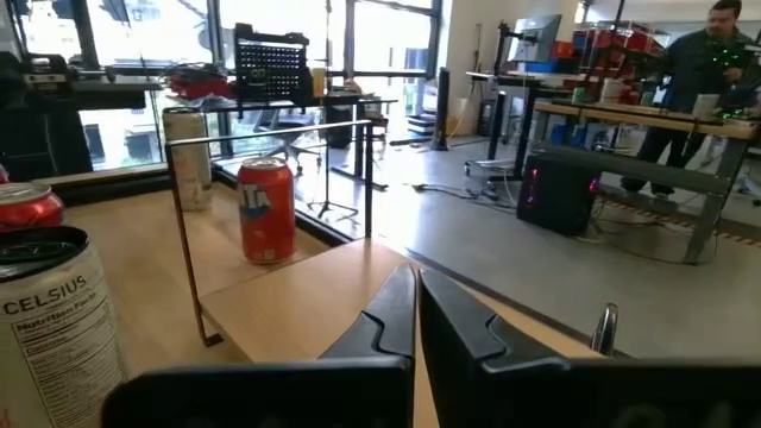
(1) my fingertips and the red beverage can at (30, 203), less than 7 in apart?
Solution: No
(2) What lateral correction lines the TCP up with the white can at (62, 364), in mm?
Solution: 157 mm left
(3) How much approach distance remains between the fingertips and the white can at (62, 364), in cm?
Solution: Around 4.1 cm
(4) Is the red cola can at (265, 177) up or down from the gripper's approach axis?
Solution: Down
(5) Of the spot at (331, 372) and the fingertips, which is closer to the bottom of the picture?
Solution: The spot at (331, 372)
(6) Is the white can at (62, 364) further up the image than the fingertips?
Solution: No
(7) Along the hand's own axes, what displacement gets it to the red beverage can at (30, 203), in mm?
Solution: 304 mm left, 46 mm down, 200 mm forward
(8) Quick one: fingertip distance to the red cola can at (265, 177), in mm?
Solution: Around 362 mm
